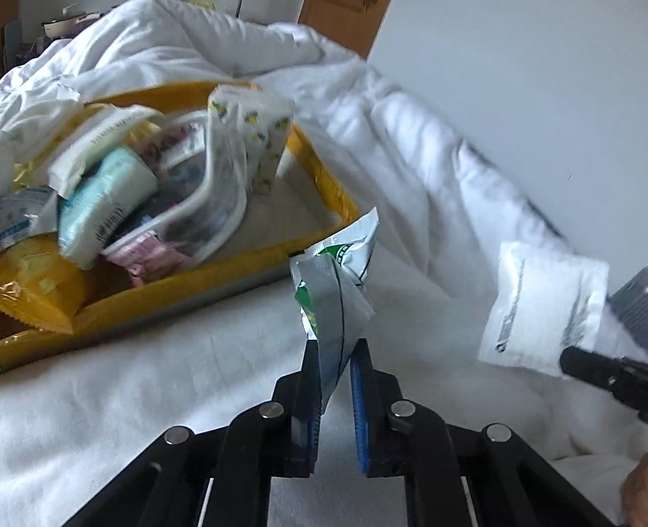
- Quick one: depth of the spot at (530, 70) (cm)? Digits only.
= 94.7
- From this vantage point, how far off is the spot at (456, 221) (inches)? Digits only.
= 18.6
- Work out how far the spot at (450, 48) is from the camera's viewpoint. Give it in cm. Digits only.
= 122.7
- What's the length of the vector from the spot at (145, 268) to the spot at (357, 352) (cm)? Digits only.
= 9.4
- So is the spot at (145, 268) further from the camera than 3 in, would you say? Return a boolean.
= true
